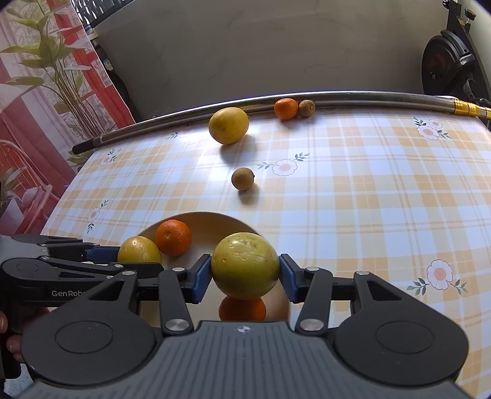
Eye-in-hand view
If a photographer sorted just the yellow lemon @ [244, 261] and the small orange fruit @ [172, 234] into near and far layers, would the small orange fruit @ [172, 234] go in the background or the foreground? the background
If a function returns true when its first argument is farther from the camera, does `check(the small orange fruit @ [172, 234], the yellow lemon)` return true? yes
